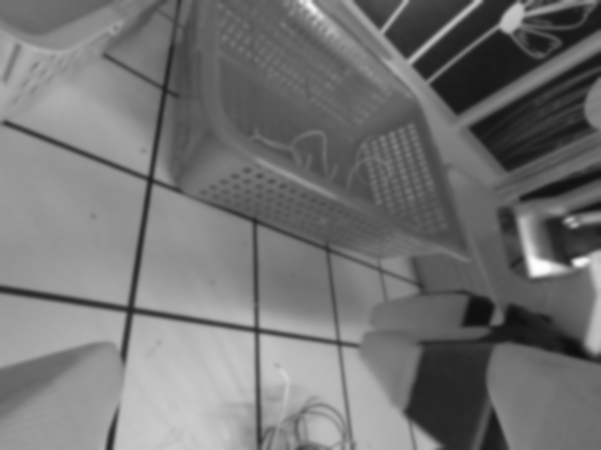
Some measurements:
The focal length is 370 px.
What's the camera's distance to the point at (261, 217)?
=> Approx. 33.1 cm
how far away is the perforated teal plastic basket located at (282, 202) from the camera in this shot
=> Approx. 29.2 cm
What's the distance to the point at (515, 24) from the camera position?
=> Approx. 51.2 cm
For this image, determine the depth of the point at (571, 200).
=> Approx. 74.6 cm
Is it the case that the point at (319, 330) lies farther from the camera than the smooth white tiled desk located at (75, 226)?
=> Yes
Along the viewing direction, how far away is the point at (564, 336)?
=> Approx. 18.4 cm
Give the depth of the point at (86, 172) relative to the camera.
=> Approx. 24.3 cm
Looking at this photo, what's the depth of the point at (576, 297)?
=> Approx. 18.1 cm
